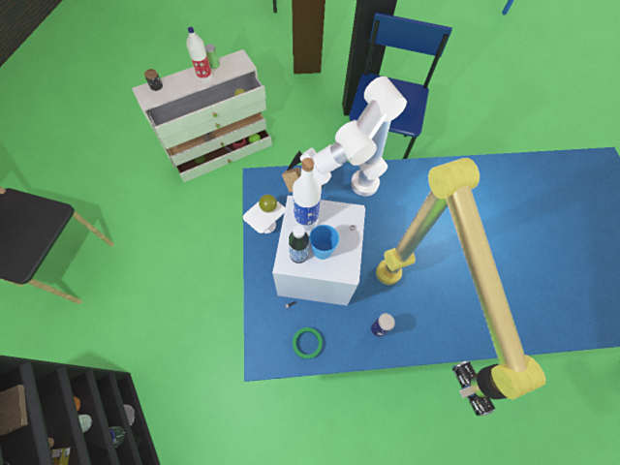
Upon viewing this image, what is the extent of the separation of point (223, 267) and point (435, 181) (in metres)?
1.666

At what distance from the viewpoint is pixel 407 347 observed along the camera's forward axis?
3.946ft

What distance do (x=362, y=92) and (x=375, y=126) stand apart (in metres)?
1.318

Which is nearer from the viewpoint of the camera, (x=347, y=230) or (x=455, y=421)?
(x=347, y=230)

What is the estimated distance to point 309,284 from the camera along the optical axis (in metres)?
1.085

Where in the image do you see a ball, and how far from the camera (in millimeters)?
[267, 203], 1236 millimeters

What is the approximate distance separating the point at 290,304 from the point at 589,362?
1874mm

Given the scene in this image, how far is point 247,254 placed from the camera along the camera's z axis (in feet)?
4.365

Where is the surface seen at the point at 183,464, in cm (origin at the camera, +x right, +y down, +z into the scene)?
(-62.4, 114.6, 173.9)

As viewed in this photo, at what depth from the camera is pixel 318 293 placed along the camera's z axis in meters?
1.160

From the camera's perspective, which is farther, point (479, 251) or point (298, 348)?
point (298, 348)

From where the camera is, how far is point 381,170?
4.346 ft

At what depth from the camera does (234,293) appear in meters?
2.107

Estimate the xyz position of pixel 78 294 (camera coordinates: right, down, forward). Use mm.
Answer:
(-1365, 364, 2081)

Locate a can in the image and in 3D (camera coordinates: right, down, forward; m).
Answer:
(383, 325), at (0.228, 0.289, 1.100)

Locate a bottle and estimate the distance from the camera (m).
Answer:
(298, 244), 0.929 m

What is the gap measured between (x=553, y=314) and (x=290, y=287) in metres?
0.953

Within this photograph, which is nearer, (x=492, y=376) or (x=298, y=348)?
(x=492, y=376)

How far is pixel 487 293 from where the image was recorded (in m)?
0.735

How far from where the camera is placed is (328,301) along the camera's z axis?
124.4 cm
